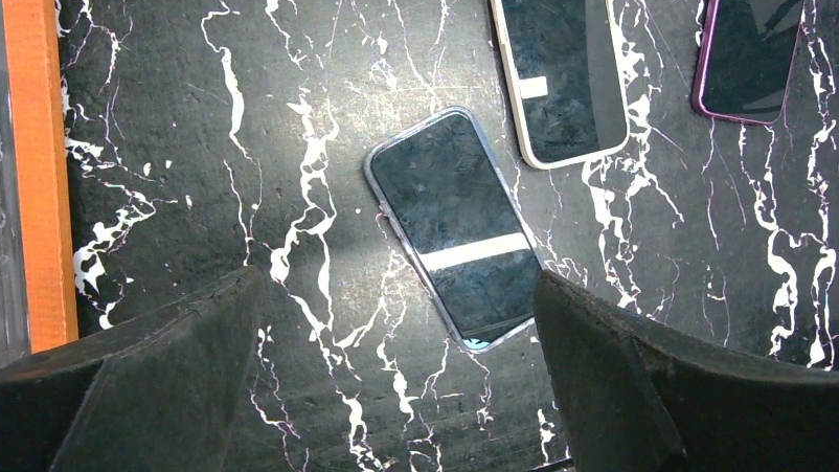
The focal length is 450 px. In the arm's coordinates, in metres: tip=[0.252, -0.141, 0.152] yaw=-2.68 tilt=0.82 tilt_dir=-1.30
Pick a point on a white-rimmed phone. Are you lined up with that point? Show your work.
White-rimmed phone: pixel (558, 43)
Spot straight below the gripper: (355, 238)
Gap right in the picture ≈ 0.126 m
Gap up in the picture ≈ 0.121 m
Picture right, in the arm's axes = (cos(yaw), sin(yaw)) = (cos(-2.68), sin(-2.68)) = (-0.895, -0.445)
Picture up, in the arm's axes = (-sin(yaw), cos(yaw)) = (0.445, -0.895)
Move = gap right × picture right + gap up × picture up = 0.126 × (-0.895, -0.445) + 0.121 × (0.445, -0.895) = (-0.059, -0.164) m
Target = tip + move = (0.252, -0.141) + (-0.059, -0.164) = (0.193, -0.305) m
Distance to move = √((-0.059)² + (-0.164)²) = 0.174 m
Lined up (within 0.02 m)? 0.174 ≥ 0.02, so no
